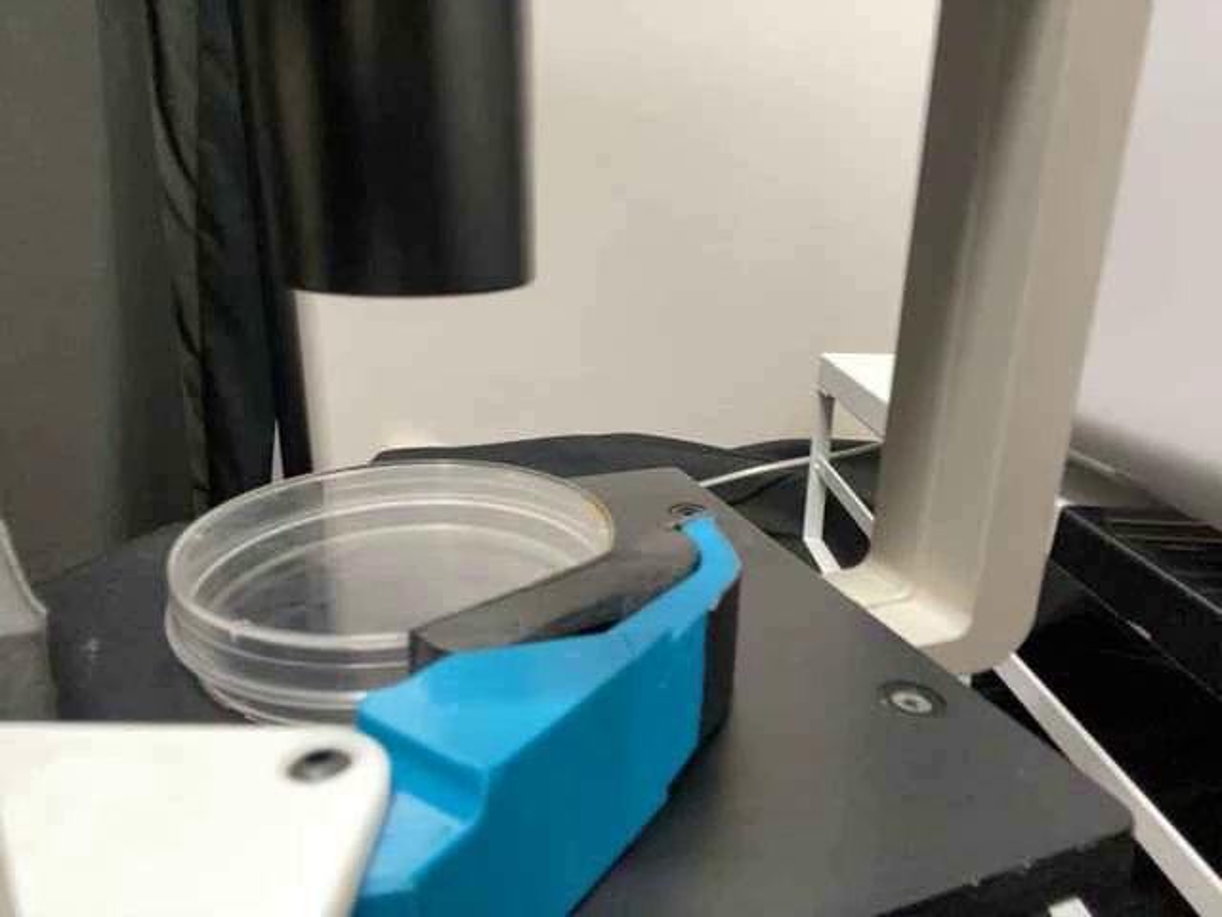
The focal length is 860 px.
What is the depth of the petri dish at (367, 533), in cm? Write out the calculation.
Real size: about 8.9 cm
Opposite edges: (193, 673), (505, 467)
Size in pixels = sqrt((505 - 193)^2 + (673 - 467)^2) = 374 px
Distance = focal length * real size / size in pixels = 860 * 8.9 / 374 = 20.5 cm
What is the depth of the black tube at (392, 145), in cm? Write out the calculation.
Real size: about 3.9 cm
Opposite edges: (267, 149), (524, 141)
Size in pixels = sqrt((524 - 267)^2 + (149 - 141)^2) = 257 px
Distance = focal length * real size / size in pixels = 860 * 3.9 / 257 = 13.1 cm
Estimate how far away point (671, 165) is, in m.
0.975
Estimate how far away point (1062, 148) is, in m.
0.181
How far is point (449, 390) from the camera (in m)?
1.050
